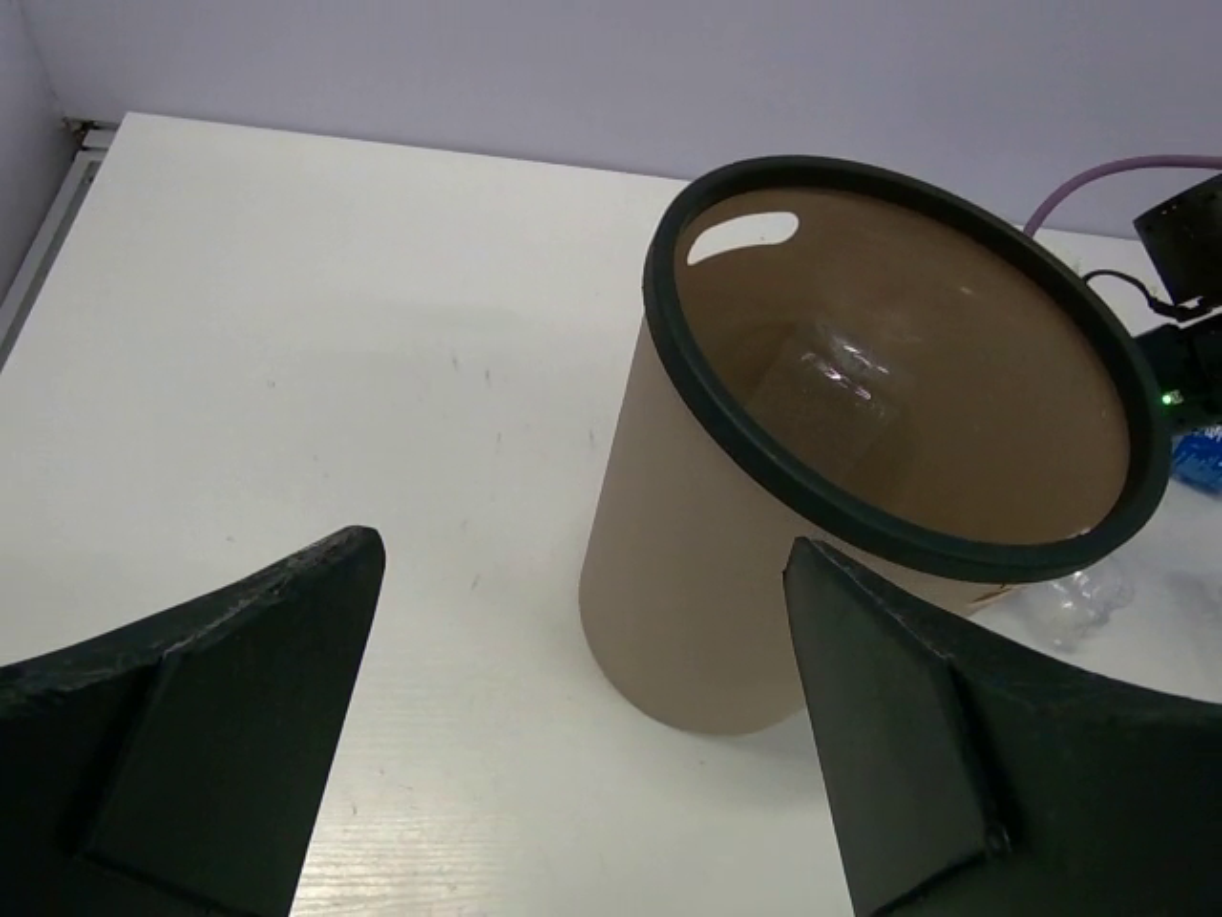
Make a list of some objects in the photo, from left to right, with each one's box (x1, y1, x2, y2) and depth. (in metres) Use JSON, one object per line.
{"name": "brown trash bin", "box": [580, 157, 1170, 734], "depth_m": 0.369}
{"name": "clear plastic bag", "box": [1004, 556, 1136, 653], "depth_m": 0.513}

